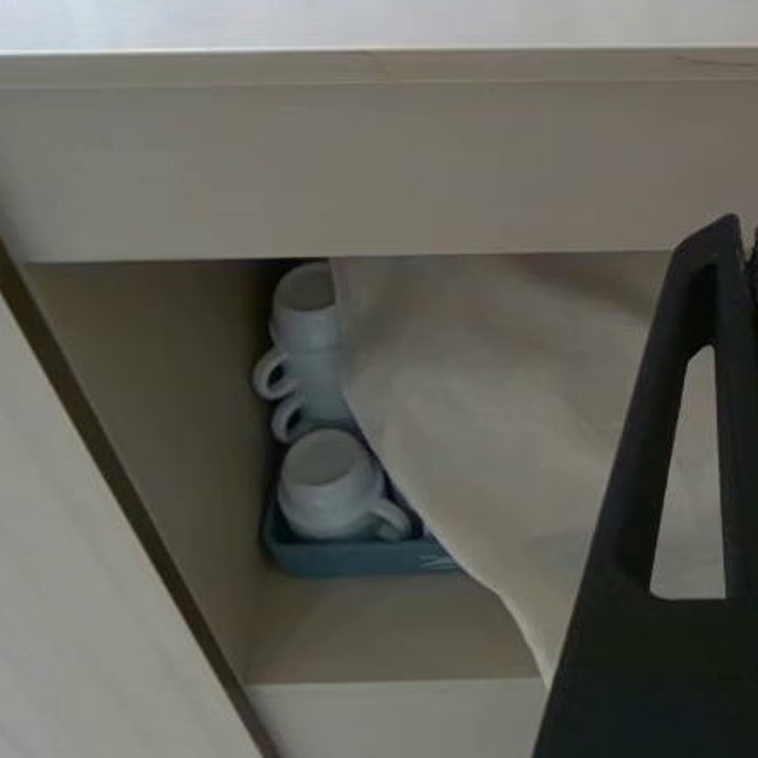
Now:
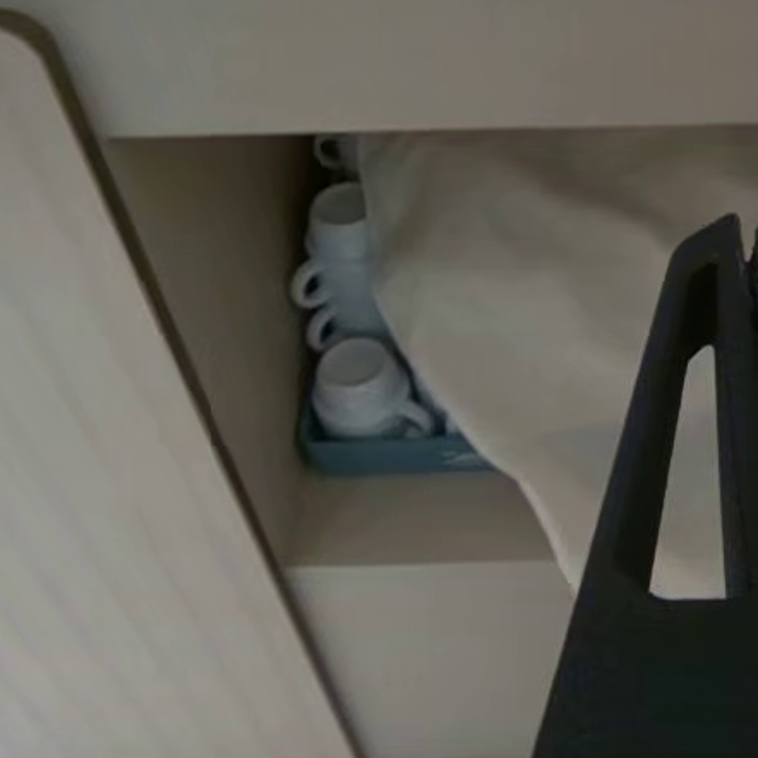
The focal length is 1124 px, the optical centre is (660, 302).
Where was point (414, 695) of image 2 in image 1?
out of view
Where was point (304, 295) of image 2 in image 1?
[267, 386]
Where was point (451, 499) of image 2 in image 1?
[425, 610]
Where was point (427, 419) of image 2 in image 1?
[402, 519]
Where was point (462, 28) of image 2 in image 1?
[430, 150]
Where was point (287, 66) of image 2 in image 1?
[229, 189]
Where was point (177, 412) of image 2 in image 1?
[118, 541]
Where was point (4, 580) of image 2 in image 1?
out of view
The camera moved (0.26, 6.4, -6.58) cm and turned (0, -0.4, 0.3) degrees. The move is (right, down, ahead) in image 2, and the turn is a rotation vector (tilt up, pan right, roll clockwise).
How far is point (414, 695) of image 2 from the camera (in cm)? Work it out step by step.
Match in image 1: out of view, so can't triangulate
Depth by eye ≈ 95.5 cm
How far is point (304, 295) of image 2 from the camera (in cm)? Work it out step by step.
Match in image 1: (267, 386)
Lens distortion: small
With the camera's turn undone = (267, 386) rotated by (0, 0.4, -0.3) degrees = (276, 388)
Parallax in y = 388 - 295 = 93 px
Pixels from centre = 388 - 302 = 86 px
Depth = (focal length × move down - pixels from centre × move ahead) / parallax = (1124 × 6.4 - 86 × (-6.58)) / 93 = (7193.6 - (-565.88)) / 93 = 7759.48 / 93 = 83.4 cm
